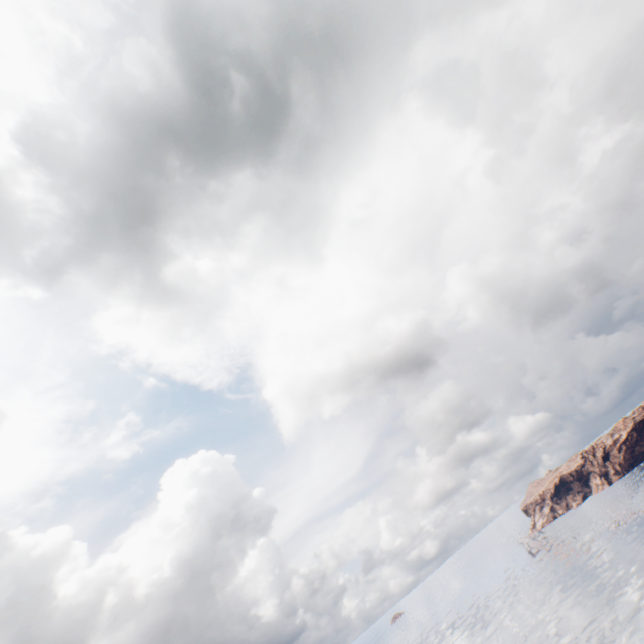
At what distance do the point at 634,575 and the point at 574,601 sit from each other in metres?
17.1

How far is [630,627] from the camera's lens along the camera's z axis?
55.3 meters

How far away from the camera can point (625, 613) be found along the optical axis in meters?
59.6

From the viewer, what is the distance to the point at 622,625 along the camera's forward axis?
57.3 m

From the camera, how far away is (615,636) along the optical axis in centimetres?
5609

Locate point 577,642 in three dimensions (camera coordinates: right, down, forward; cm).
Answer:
(4954, 6224, 6253)

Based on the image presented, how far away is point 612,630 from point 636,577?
1601 centimetres

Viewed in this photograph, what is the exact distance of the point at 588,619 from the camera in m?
66.4

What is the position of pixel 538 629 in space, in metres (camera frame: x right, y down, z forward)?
(52.44, 74.35, 77.88)

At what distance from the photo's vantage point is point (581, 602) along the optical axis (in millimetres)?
74438

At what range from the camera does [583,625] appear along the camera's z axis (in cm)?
6588

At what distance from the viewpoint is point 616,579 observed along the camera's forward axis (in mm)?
71938

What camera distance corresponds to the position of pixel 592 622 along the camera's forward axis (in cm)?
6456

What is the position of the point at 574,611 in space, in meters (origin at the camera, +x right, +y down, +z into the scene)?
(57.34, 65.81, 73.25)
